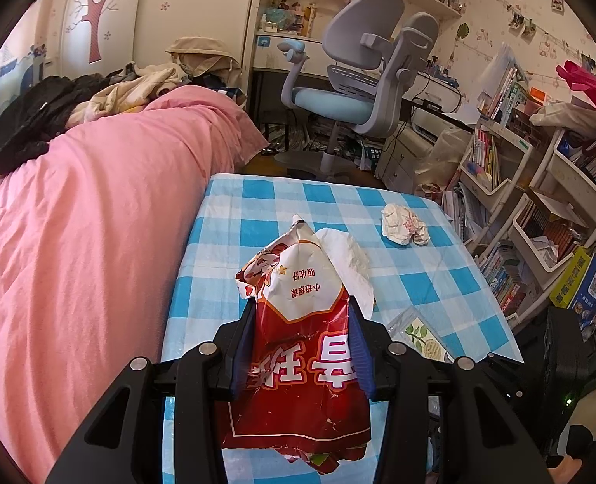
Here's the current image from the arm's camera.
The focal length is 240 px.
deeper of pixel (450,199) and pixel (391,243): Pixel (450,199)
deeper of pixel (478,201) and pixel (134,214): Pixel (478,201)
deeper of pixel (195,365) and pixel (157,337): Pixel (157,337)
